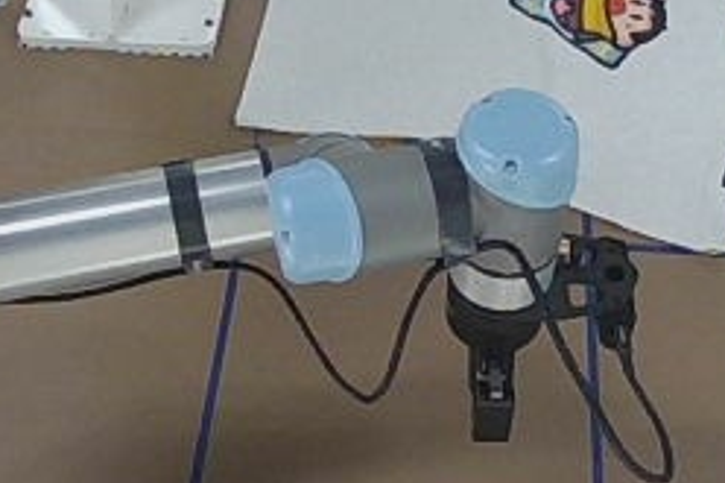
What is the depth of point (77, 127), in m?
1.343
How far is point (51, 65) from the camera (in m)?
1.402
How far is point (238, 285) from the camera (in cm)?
120.4
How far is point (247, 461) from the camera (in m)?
1.087
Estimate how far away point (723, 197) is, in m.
1.264
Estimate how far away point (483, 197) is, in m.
0.655
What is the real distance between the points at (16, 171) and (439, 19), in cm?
58.0
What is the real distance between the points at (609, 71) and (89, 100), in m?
0.665
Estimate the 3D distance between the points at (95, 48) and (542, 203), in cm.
92.6
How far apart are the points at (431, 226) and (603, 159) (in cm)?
69.8
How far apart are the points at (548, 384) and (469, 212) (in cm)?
51.9
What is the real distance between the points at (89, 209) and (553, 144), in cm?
32.4
